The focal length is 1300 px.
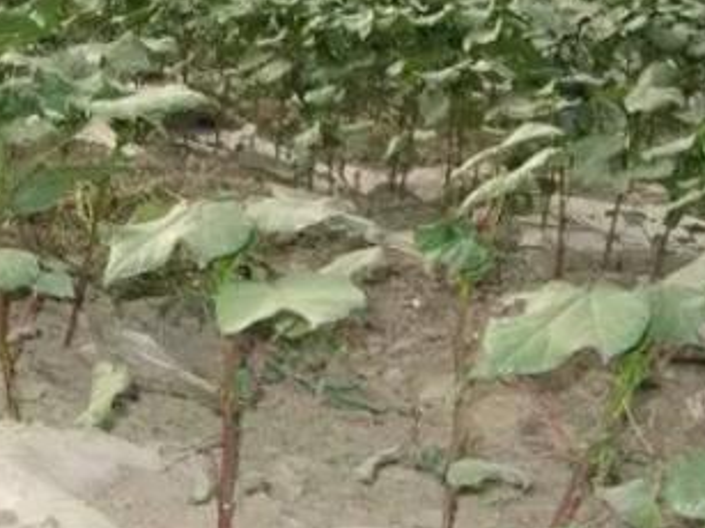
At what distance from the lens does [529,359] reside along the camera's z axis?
165 centimetres

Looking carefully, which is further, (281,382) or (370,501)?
(281,382)

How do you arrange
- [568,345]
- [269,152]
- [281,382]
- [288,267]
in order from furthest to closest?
[269,152], [288,267], [281,382], [568,345]

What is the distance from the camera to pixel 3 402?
8.83 ft

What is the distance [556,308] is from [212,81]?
218 inches

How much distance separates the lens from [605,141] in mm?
3327

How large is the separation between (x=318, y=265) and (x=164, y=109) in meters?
1.78

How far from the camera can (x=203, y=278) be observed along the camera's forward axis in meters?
3.50

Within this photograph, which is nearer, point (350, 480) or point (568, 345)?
point (568, 345)

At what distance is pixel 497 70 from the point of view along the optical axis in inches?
162

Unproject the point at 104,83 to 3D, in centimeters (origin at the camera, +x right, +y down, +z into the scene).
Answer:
(-49, -36, 255)

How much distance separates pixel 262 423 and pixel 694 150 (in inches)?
48.7

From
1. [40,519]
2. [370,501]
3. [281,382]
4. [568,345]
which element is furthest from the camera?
[281,382]

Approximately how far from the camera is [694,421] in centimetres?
317

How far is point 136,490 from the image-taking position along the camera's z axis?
96.1 inches

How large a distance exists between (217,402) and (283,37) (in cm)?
240

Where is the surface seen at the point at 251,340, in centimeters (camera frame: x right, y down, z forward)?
(-16, 12, 205)

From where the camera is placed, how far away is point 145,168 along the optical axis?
16.3 ft

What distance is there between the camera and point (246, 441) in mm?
2802

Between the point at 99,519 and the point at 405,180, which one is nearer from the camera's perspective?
the point at 99,519

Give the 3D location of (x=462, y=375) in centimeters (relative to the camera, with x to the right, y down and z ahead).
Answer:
(20, 20, 240)

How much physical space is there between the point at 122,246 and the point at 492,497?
1.12 metres

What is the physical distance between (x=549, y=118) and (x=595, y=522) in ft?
5.02
